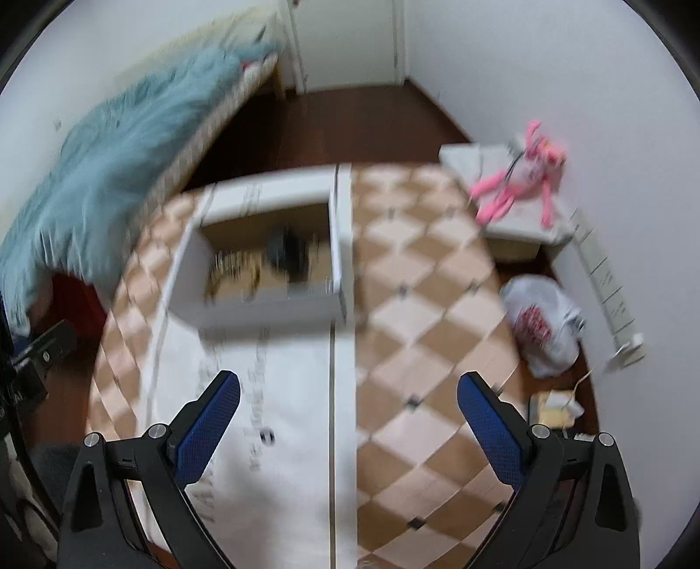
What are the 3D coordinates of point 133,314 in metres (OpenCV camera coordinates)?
(-0.320, 0.025, 0.310)

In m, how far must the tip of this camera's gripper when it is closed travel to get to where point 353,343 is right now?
0.138

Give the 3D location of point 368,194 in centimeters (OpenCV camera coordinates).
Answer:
(3.0, -15.0, 37.3)

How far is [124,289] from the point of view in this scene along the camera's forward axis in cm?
33.6

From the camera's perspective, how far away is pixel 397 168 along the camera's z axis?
401 millimetres

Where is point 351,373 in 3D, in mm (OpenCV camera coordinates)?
(4, 72, 253)

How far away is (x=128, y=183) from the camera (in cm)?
38.8

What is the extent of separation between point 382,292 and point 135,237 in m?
0.534

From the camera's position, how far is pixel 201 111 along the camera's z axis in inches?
24.58

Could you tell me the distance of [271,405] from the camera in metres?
0.243

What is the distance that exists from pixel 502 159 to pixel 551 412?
80.9 centimetres

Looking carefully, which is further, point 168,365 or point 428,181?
point 428,181

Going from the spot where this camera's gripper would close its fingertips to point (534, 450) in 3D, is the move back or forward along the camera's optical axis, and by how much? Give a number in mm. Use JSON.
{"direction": "back", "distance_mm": 74}

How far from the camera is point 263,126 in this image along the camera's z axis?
148.6 cm

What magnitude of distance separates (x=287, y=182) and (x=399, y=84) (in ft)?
7.174

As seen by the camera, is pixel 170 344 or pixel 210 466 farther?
pixel 170 344

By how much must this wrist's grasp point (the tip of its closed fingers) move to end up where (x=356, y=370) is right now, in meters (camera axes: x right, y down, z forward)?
(0.008, 0.033, 0.124)

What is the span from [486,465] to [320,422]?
0.165 meters

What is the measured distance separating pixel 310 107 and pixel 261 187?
1661mm

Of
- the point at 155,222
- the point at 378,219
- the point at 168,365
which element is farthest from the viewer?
the point at 155,222

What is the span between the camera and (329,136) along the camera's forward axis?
129.9cm

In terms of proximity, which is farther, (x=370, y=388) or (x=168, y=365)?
(x=168, y=365)

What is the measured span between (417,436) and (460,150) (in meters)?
0.940

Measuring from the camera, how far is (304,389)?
248 mm

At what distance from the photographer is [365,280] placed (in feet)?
0.991

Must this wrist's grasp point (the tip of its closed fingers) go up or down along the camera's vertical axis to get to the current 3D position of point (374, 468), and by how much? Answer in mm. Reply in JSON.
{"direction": "down", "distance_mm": 115}

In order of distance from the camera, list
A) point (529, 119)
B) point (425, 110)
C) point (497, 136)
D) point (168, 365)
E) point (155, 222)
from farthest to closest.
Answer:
point (425, 110)
point (497, 136)
point (529, 119)
point (155, 222)
point (168, 365)
